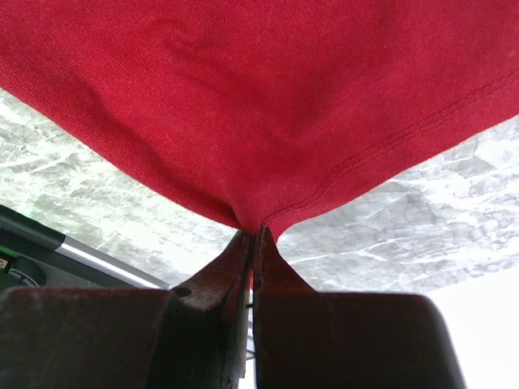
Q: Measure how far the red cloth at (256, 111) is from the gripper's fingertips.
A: It measures 5.5 centimeters.
